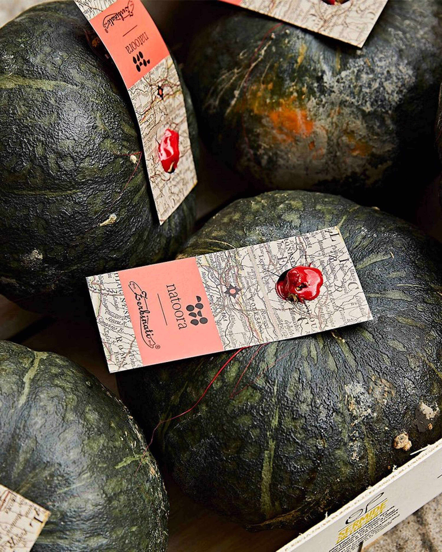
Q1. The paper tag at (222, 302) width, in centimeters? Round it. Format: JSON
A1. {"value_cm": 5}

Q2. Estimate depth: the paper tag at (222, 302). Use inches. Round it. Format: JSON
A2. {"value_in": 22}

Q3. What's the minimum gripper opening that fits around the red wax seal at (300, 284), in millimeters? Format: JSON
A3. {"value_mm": 26}

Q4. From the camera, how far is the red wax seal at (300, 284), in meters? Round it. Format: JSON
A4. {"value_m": 0.54}

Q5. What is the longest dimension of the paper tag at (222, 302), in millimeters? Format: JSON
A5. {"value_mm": 141}

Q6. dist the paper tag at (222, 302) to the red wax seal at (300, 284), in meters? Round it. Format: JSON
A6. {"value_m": 0.04}

